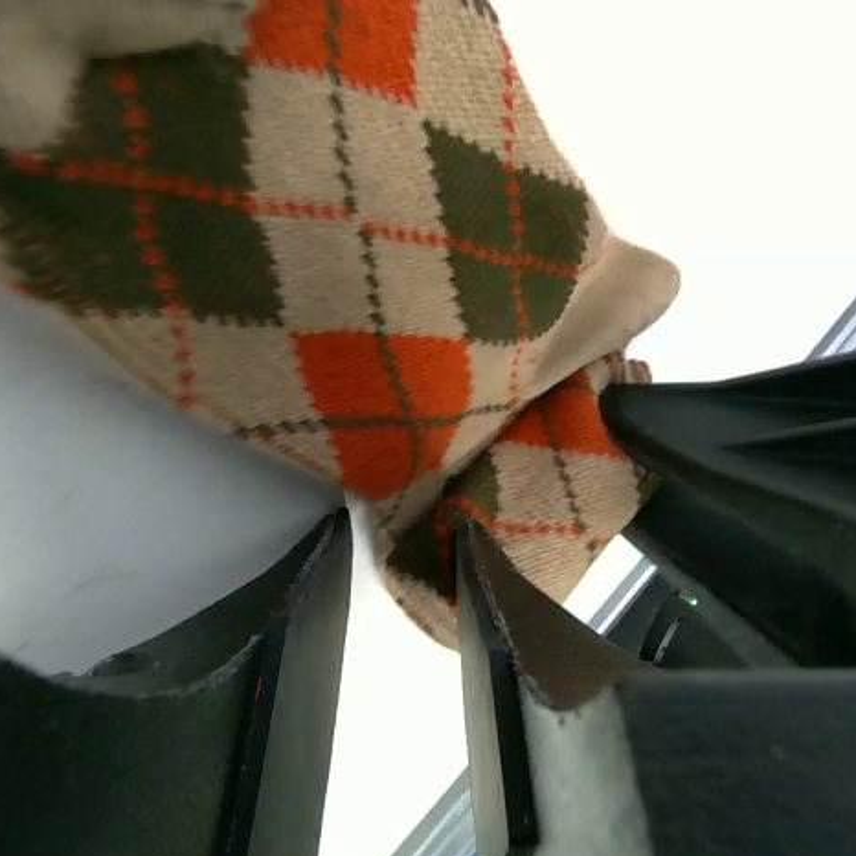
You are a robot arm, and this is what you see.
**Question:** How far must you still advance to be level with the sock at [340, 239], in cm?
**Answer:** approx. 0.8 centimeters

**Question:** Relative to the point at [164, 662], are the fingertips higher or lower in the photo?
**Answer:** higher

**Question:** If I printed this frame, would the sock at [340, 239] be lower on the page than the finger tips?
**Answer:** no

